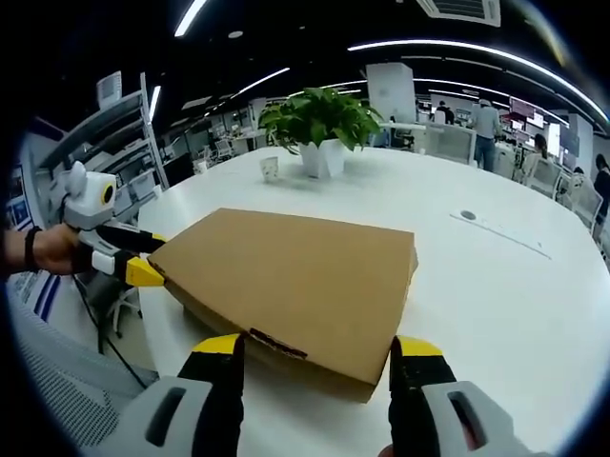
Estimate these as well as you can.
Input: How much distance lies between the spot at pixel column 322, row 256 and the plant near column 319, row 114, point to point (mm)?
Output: roughly 502 mm
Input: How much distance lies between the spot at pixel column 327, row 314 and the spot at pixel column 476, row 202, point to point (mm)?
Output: roughly 542 mm
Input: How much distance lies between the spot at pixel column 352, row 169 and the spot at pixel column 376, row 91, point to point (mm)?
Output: roughly 5146 mm
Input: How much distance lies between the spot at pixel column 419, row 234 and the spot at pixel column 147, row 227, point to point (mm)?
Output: roughly 896 mm
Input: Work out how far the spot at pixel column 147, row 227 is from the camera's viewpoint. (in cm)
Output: roughly 59.3 cm
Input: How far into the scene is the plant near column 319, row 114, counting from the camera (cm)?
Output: roughly 48.4 cm
